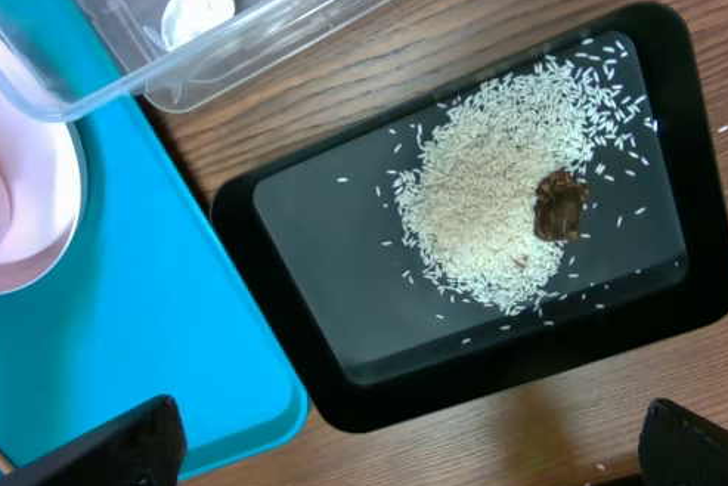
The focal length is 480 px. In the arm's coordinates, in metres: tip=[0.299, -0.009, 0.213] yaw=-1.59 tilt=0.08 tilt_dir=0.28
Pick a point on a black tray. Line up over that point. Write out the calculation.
Black tray: pixel (389, 362)
Going straight down, the gripper lands at: (420, 183)
Gap right in the picture: about -0.021 m
Gap up in the picture: about -0.133 m
Picture right, in the arm's axes = (cos(yaw), sin(yaw)) = (cos(-1.59), sin(-1.59)) = (-0.019, -1.000)
Picture up, in the arm's axes = (-sin(yaw), cos(yaw)) = (1.000, -0.019)
Move = gap right * picture right + gap up * picture up = -0.021 * (-0.019, -1.000) + (-0.133) * (1.000, -0.019) = (-0.133, 0.024) m
Target = tip + move = (0.299, -0.009) + (-0.133, 0.024) = (0.166, 0.015) m
Length of the move = sqrt((-0.133)^2 + 0.024^2) = 0.135 m
Lined up before moving (within 0.02 m)? 0.135 >= 0.02, so no
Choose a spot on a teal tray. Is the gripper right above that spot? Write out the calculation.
Teal tray: pixel (136, 325)
Going straight down, the gripper lands at: (420, 183)
Gap right in the picture: about -0.205 m
Gap up in the picture: about -0.107 m
Picture right, in the arm's axes = (cos(yaw), sin(yaw)) = (cos(-1.59), sin(-1.59)) = (-0.019, -1.000)
Picture up, in the arm's axes = (-sin(yaw), cos(yaw)) = (1.000, -0.019)
Move = gap right * picture right + gap up * picture up = -0.205 * (-0.019, -1.000) + (-0.107) * (1.000, -0.019) = (-0.103, 0.207) m
Target = tip + move = (0.299, -0.009) + (-0.103, 0.207) = (0.196, 0.198) m
Length of the move = sqrt((-0.103)^2 + 0.207^2) = 0.231 m
Lined up (within 0.02 m)? 0.231 >= 0.02, so no
